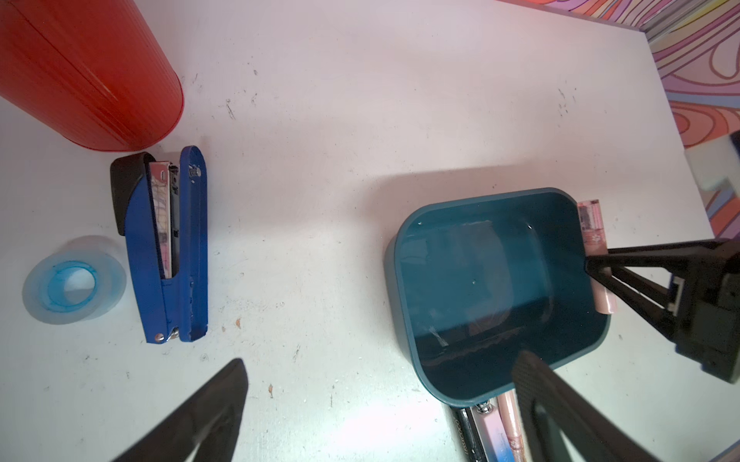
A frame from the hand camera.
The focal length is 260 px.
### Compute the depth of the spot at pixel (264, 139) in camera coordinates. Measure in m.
0.271

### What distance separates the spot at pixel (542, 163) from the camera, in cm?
38.4

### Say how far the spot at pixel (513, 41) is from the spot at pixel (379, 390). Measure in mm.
516

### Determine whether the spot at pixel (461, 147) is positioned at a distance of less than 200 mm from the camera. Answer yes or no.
No.

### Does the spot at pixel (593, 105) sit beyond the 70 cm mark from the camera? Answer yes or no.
No.

